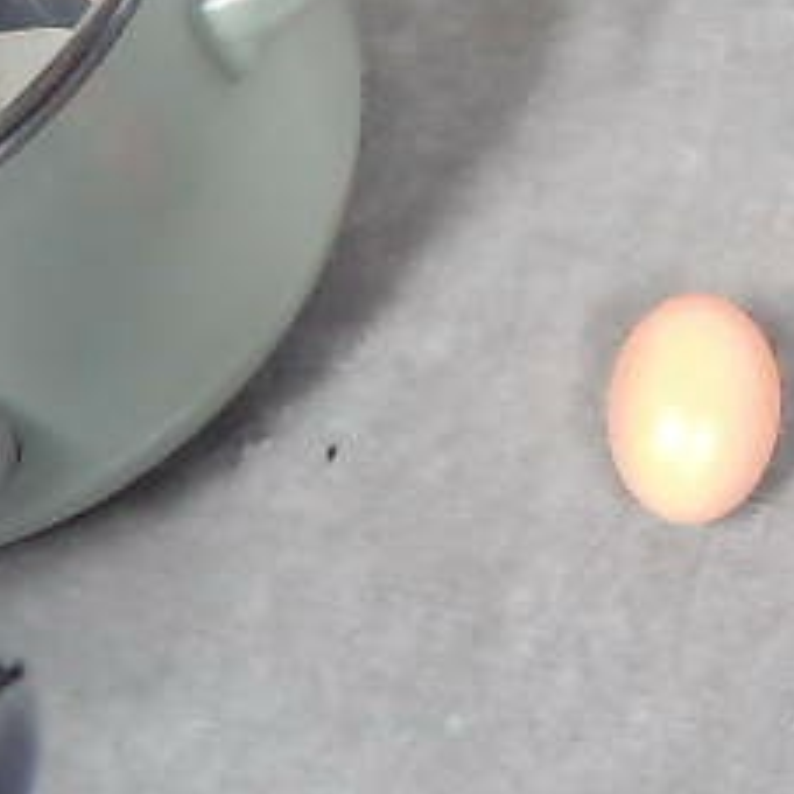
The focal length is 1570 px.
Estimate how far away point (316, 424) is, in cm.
43.1
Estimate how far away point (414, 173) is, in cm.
46.2
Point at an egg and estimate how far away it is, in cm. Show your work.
Position in the image: (697, 369)
Edges: (692, 295), (692, 522)
Span in the image = 522 − 295 = 227 px
Actual span ≈ 5.6 cm
Depth = focal length × actual span ÷ span in the image = 1570 × 5.6 ÷ 227 = 38.7 cm
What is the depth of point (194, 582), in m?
0.416
